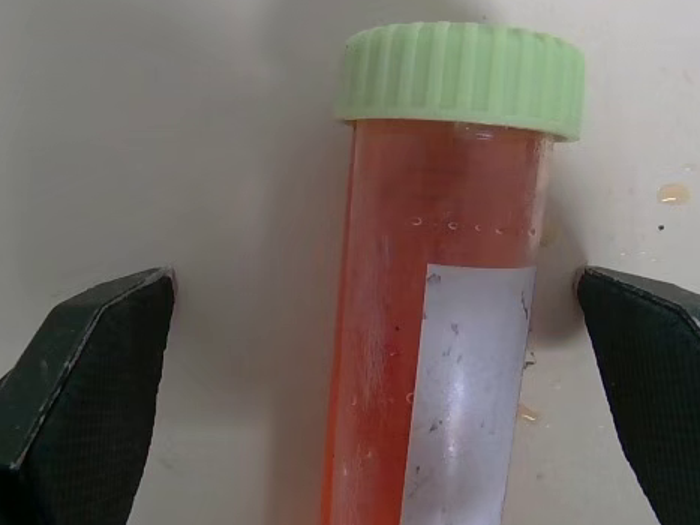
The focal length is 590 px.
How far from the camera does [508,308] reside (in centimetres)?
8.6

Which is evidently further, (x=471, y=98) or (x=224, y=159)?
(x=224, y=159)

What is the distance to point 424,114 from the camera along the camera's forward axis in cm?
7.6

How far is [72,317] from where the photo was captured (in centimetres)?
7.1

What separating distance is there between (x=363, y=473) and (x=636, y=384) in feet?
0.133

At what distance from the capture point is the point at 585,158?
0.102 metres

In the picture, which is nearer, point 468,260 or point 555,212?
point 468,260

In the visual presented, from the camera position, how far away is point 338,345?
98 millimetres

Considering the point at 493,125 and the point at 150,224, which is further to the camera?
the point at 150,224

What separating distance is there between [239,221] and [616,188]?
0.064 m

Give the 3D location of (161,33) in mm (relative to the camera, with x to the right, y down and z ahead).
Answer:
(-31, -37, 94)

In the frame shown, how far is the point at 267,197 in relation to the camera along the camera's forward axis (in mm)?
98

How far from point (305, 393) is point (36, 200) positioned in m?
0.056

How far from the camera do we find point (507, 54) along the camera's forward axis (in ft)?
0.247

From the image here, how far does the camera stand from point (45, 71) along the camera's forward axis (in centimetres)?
9.4

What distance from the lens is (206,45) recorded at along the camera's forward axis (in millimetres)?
95

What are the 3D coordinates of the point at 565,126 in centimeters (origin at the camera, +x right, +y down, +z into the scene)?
(3.0, -1.9, 8.3)

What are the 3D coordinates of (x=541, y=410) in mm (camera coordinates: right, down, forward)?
(32, 25, 104)

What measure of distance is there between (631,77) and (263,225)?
6.7 centimetres

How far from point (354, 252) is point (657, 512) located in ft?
0.173

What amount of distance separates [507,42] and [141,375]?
2.61 inches
